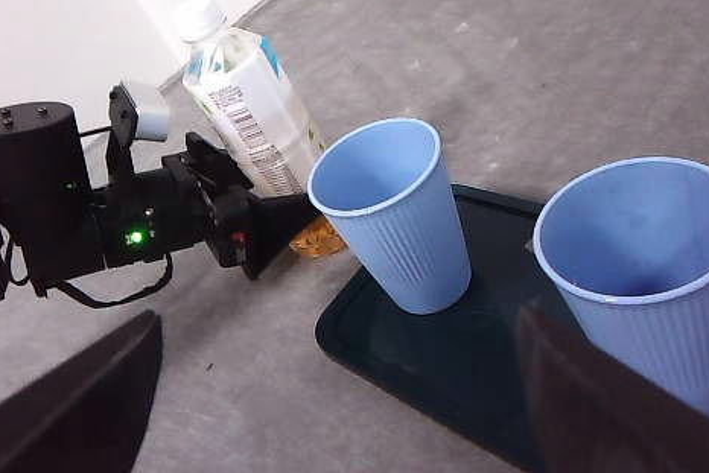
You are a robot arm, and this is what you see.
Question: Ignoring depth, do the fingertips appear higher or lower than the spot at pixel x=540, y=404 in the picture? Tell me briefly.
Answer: The fingertips are higher in the picture.

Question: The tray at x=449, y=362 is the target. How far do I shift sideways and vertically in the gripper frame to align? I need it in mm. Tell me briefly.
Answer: Shift 63 millimeters right and 171 millimeters down.

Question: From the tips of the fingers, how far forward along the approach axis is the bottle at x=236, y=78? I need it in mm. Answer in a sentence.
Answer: The bottle at x=236, y=78 lies ahead of the gripper tips, along the gripper axis, by 295 millimeters.

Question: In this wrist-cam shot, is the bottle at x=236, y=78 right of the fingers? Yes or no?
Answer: no

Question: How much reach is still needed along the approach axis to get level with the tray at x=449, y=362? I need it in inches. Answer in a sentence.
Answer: Depth-wise, along the approach, the tray at x=449, y=362 lies in front of the fingers by 9 inches.

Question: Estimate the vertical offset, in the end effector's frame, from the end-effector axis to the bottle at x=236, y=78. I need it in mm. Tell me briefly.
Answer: Move the gripper 26 millimeters down.

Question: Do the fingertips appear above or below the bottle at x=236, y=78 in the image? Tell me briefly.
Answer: The fingertips appear below the bottle at x=236, y=78 in the image.

